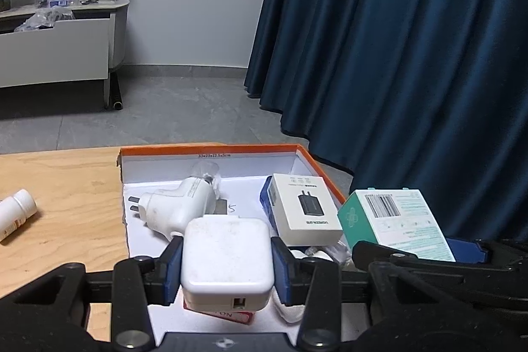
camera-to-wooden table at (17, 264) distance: 23.8 centimetres
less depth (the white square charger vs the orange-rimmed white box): the white square charger
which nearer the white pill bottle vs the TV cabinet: the white pill bottle
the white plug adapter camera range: 27.7 centimetres
